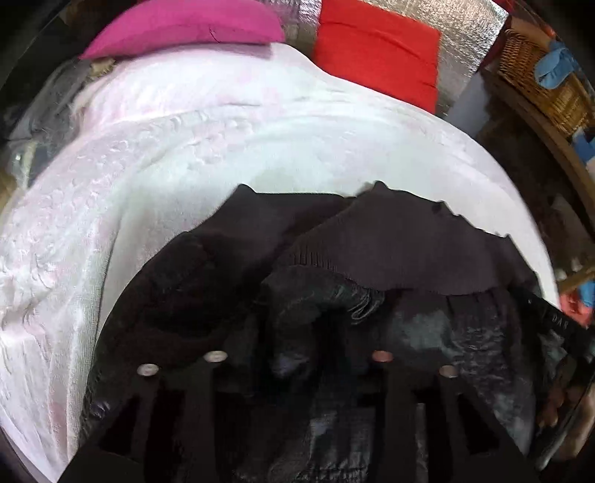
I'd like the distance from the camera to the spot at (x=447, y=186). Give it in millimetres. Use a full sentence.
From the viewpoint of this photo, the spot at (x=447, y=186) is 249 mm away.
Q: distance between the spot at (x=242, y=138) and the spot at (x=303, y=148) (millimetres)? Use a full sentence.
The direct distance between the spot at (x=242, y=138) and the spot at (x=303, y=148) works out to 67 mm.
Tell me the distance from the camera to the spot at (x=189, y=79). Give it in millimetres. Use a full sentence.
The z-distance from the camera to the spot at (x=189, y=79) is 278 mm.
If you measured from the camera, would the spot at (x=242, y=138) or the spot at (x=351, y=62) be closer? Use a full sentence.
Of the spot at (x=242, y=138) and the spot at (x=351, y=62), the camera is closer to the spot at (x=242, y=138).
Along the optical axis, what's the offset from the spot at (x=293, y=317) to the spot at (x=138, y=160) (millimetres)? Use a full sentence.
Seen from the camera, the spot at (x=138, y=160) lies further off than the spot at (x=293, y=317) by about 91 mm.
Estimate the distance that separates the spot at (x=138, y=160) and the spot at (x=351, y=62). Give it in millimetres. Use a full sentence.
The spot at (x=138, y=160) and the spot at (x=351, y=62) are 571 mm apart.
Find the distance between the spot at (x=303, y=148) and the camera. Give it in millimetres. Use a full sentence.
The distance between the camera and the spot at (x=303, y=148) comes out to 224 mm.
